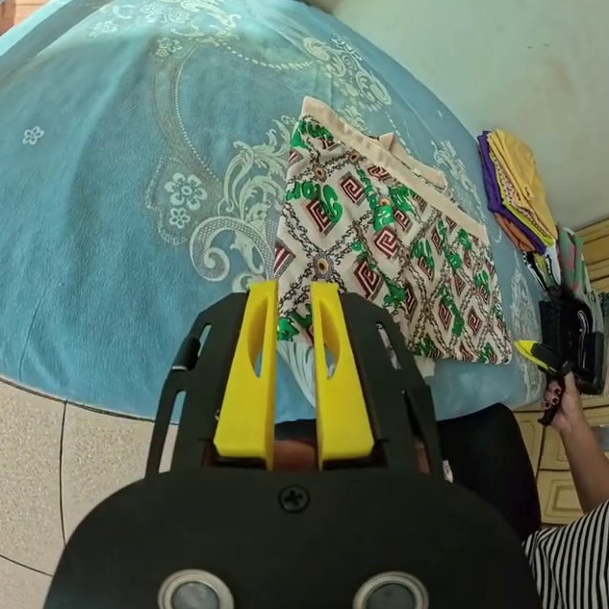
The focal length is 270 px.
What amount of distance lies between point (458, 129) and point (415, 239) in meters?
0.74

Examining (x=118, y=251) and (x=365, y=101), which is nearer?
(x=118, y=251)

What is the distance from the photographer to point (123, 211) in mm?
189

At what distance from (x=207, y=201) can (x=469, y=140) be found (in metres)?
1.05

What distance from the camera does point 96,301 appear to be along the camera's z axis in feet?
0.54

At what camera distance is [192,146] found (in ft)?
0.78

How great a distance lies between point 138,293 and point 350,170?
0.32 metres

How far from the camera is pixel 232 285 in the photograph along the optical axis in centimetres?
23.3

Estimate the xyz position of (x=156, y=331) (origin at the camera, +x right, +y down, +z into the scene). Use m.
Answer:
(-0.114, 0.022, 0.189)

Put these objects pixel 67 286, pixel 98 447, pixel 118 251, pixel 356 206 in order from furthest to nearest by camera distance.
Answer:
pixel 98 447
pixel 356 206
pixel 118 251
pixel 67 286

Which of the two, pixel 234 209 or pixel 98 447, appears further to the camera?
pixel 98 447

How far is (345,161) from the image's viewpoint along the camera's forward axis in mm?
356

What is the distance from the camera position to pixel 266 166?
0.29 metres

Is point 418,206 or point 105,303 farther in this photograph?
point 418,206

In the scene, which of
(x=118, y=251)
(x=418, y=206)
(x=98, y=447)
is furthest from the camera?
(x=98, y=447)

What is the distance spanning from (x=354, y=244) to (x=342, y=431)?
0.28 m

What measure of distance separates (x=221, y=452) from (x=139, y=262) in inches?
7.24

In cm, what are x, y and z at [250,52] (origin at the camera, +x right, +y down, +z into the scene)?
(-8.4, -41.2, 31.7)

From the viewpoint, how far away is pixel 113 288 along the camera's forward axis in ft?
0.57

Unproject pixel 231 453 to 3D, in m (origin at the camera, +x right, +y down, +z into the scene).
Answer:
(-0.018, 0.038, 0.062)

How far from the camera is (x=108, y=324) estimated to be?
168 millimetres

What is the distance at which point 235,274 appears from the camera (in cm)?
23.8

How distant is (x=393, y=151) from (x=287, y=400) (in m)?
0.47
